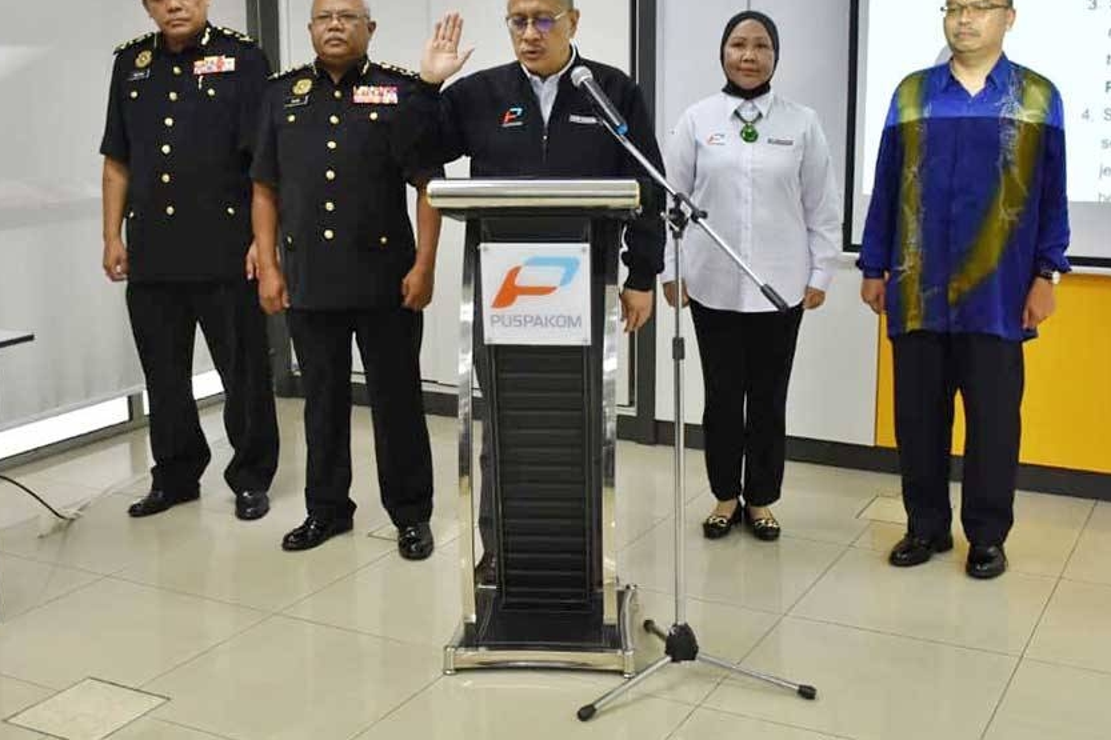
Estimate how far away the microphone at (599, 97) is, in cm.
245.7
